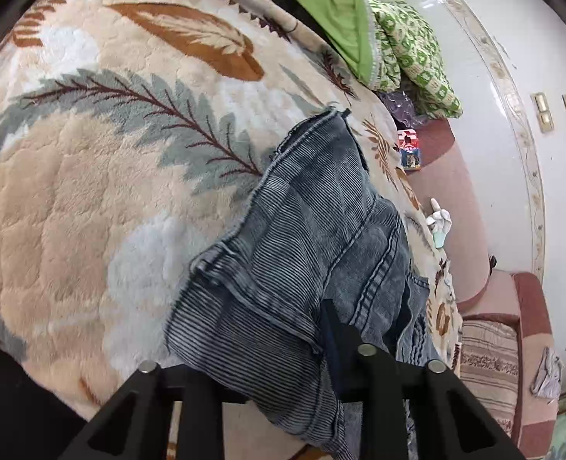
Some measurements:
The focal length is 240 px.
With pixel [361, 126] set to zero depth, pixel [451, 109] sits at 138mm.
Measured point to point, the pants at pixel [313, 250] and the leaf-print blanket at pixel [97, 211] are 100mm apart.
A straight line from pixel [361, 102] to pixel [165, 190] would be 466mm long.
